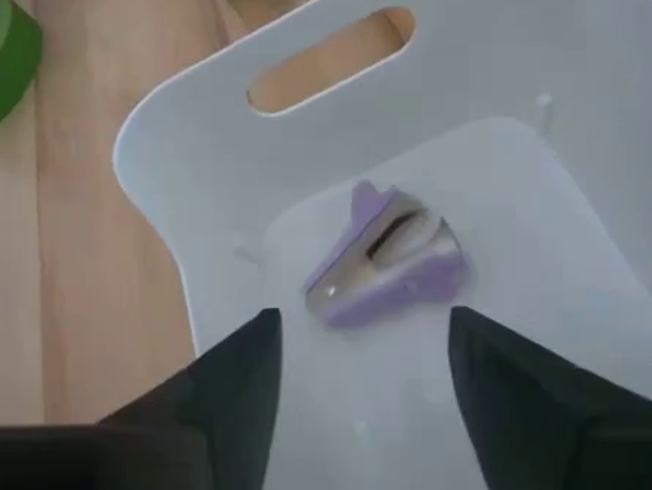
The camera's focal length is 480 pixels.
What's the range from the camera to the purple staple remover at x=383, y=258?
Answer:
16.7 cm.
What's the range from the camera to the spot at pixel x=135, y=178?
Answer:
14.1 cm.
What's the range from the camera to the spot at pixel x=154, y=253?
Answer:
22.6 cm.
What's the range from the camera to the spot at pixel x=93, y=269?
Answer:
23.6 cm.
